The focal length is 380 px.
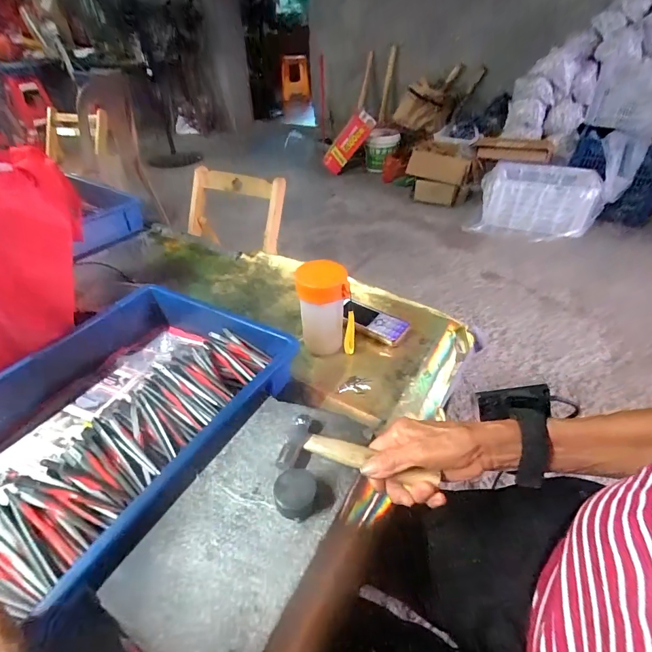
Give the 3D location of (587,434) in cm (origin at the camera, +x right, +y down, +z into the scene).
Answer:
(22.6, 9.3, 32.7)

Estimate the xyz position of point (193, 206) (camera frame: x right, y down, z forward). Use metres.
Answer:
(-0.477, -0.433, 1.368)

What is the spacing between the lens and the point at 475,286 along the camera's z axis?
1.689 m

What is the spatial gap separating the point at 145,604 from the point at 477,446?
0.289 meters

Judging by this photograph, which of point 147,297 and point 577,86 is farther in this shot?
point 577,86

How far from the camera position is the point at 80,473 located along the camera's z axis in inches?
14.00

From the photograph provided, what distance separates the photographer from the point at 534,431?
13.13 inches

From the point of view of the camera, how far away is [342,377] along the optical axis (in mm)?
540

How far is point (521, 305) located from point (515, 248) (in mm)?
548

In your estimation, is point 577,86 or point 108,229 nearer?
point 108,229

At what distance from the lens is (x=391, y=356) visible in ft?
1.888

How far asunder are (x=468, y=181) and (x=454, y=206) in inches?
6.69

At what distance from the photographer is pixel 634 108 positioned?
6.281 feet

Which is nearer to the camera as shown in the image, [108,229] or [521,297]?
[108,229]

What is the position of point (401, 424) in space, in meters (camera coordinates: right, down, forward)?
(0.073, 0.095, 0.366)

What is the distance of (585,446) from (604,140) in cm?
232.9

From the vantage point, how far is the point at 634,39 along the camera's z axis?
6.208 ft

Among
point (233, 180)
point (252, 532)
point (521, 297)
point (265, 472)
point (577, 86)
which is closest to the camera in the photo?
point (252, 532)

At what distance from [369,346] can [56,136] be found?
2.495 metres

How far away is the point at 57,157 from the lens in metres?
2.286

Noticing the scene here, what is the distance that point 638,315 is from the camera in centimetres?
152.9

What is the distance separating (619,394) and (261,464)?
128.7 centimetres

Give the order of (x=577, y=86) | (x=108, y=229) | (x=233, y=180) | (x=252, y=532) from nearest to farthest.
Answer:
(x=252, y=532), (x=108, y=229), (x=233, y=180), (x=577, y=86)
